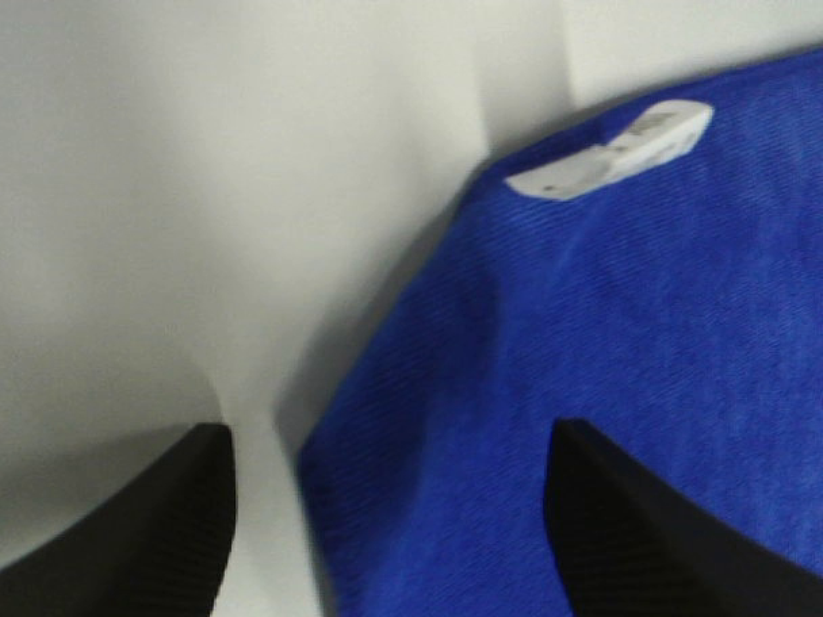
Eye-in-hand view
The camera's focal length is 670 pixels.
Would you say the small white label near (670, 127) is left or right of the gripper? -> right
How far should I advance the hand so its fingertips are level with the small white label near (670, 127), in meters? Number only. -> 0.022
